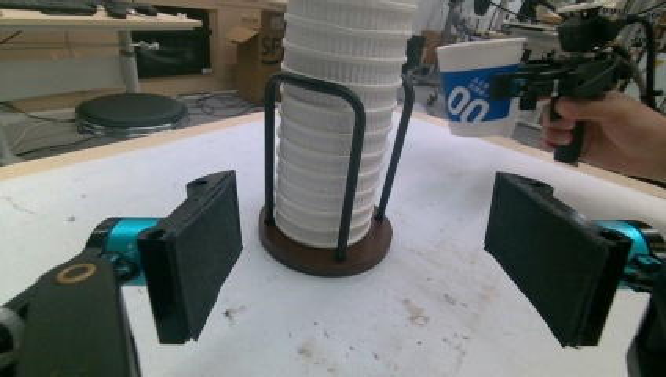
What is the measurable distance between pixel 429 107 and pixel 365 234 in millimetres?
3212

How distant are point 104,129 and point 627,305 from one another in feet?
3.785

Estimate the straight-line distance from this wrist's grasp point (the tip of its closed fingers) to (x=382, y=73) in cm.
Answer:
11.0

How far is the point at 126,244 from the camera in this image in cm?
7.7

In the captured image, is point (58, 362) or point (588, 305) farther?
point (588, 305)

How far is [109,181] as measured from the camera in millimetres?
306

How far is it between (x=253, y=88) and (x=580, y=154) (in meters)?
2.484

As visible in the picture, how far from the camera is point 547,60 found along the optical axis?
1.154ft

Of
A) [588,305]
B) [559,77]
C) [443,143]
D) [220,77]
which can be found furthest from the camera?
[220,77]

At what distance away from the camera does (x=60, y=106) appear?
1934 millimetres

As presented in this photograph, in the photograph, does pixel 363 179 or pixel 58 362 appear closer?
pixel 58 362

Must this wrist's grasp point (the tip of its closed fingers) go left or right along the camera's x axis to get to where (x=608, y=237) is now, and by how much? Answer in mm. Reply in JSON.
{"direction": "right", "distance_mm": 44}

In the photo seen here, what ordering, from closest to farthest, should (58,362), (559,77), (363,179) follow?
(58,362) < (363,179) < (559,77)

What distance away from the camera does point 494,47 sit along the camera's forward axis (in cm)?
31.4

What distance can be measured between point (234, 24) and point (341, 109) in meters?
2.863

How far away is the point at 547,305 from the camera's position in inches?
3.10

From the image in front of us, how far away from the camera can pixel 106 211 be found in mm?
269

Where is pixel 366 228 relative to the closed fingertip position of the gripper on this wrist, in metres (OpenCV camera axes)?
(0.016, 0.023, 0.148)

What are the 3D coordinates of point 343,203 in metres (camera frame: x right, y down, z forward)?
(0.006, 0.010, 0.216)

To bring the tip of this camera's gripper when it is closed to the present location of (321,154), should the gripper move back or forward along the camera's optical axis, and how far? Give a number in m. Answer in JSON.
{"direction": "forward", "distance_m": 0.097}

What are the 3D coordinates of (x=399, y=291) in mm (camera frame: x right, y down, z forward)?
(46, 71, 234)

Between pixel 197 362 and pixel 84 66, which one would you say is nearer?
pixel 197 362

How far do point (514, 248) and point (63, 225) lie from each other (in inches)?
11.53

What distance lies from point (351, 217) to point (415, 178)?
19.5 cm

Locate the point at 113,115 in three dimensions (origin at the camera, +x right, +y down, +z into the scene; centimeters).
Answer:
(-64.6, -21.5, 99.7)

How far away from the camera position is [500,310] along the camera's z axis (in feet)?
0.756

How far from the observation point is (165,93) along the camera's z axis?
2479 mm
